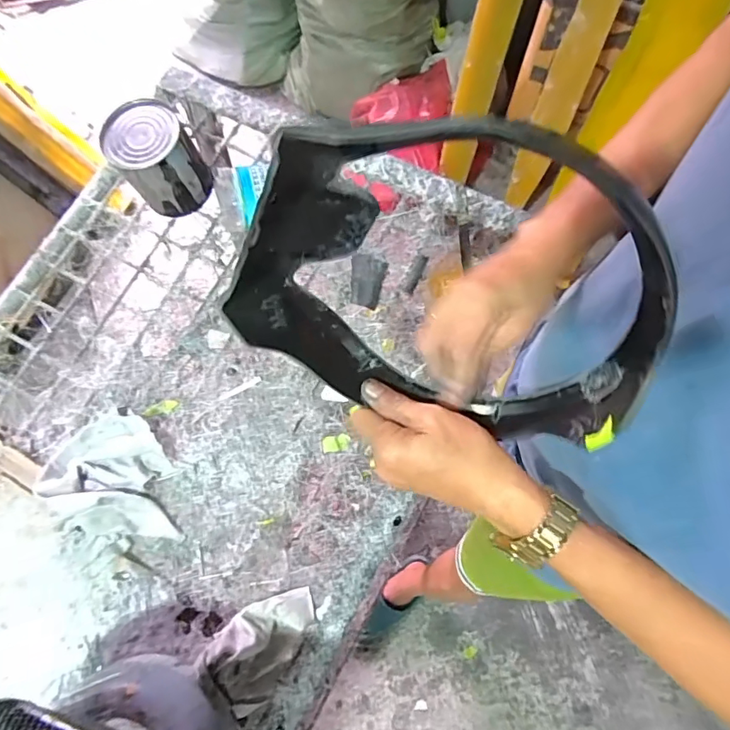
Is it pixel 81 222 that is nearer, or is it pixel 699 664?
pixel 699 664

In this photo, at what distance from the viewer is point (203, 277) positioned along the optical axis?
68.1 cm

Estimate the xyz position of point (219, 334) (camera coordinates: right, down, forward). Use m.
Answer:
(-0.192, -0.040, 0.657)

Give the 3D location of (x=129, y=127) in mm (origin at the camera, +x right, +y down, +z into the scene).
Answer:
(-287, -289, 608)

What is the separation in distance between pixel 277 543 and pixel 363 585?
10.9 centimetres

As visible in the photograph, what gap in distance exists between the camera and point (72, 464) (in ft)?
1.944

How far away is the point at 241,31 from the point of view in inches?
63.08

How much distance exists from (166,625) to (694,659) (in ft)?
1.634

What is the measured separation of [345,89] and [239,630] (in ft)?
5.050

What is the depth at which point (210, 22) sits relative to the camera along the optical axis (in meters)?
1.599

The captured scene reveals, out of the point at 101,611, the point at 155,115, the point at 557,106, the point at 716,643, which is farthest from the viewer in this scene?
the point at 557,106

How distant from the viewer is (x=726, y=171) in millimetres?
248

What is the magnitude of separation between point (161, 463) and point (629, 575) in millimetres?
505

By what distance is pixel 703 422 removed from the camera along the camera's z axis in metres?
0.267

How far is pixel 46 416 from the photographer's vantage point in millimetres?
631

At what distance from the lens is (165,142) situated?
589mm

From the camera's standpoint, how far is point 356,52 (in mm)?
1469

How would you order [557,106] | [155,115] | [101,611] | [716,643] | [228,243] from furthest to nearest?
[557,106] > [228,243] > [155,115] > [101,611] > [716,643]

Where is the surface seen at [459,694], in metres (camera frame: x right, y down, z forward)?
(0.218, 0.761, 1.155)

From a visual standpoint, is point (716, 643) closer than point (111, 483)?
Yes

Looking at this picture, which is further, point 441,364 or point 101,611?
point 101,611

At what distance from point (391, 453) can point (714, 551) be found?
0.188 metres

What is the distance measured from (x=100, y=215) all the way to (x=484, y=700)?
125.6 centimetres
